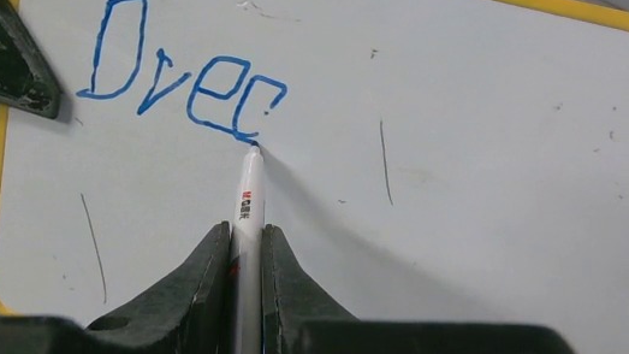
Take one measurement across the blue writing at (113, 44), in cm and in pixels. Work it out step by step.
True span ≈ 2.1 cm
Edges: (96, 39), (141, 54)
Span in the image = √((141 - 96)² + (54 - 39)²) = 47 px
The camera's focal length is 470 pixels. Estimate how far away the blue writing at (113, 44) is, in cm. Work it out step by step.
Distance from the camera = focal length × true span / span in the image = 470 × 2.1 / 47 = 21.0 cm
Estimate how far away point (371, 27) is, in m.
0.18
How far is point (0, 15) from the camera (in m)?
0.20
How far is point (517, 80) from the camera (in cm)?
17.1
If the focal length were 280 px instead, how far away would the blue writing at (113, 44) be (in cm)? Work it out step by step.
Distance from the camera = focal length × true span / span in the image = 280 × 2.1 / 47 = 12.5 cm
